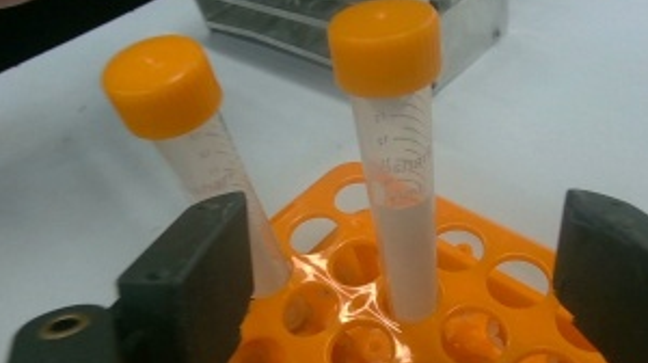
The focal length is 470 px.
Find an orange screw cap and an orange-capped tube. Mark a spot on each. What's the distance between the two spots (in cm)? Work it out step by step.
Orange screw cap: at (160, 83), depth ≈ 8.7 cm
Orange-capped tube: at (385, 37), depth ≈ 8.1 cm
Gap across the image ≈ 4.2 cm
Depth gap = 8.7 - 8.1 = 0.6 cm
Straight-line distance = √(gap across the image² + depth gap²) = √(4.2² + 0.6²) = 4.2 cm
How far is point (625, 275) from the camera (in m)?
0.08
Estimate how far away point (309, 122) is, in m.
0.30
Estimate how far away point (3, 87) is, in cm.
41.6
